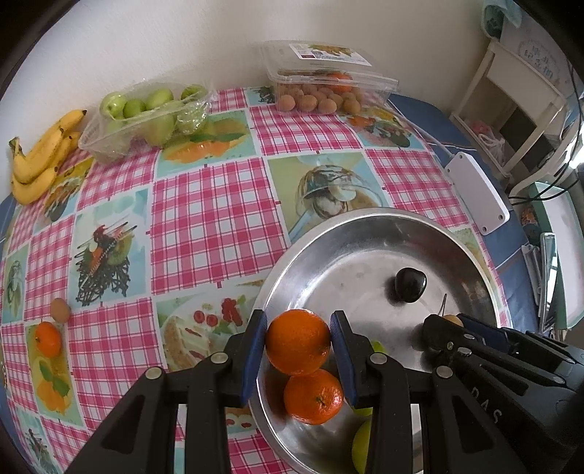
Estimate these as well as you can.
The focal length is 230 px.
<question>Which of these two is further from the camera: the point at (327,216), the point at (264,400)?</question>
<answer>The point at (327,216)</answer>
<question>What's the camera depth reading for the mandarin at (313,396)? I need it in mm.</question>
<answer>~117 millimeters</answer>
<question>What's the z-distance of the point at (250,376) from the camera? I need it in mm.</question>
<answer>~73 millimeters</answer>
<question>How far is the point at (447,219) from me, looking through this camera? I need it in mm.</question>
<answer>~227 millimeters</answer>
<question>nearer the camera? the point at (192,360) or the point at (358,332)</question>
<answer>The point at (192,360)</answer>
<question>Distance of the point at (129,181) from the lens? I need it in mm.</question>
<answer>~195 millimeters</answer>
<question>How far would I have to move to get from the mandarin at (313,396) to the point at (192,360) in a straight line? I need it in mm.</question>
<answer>~94 millimeters</answer>
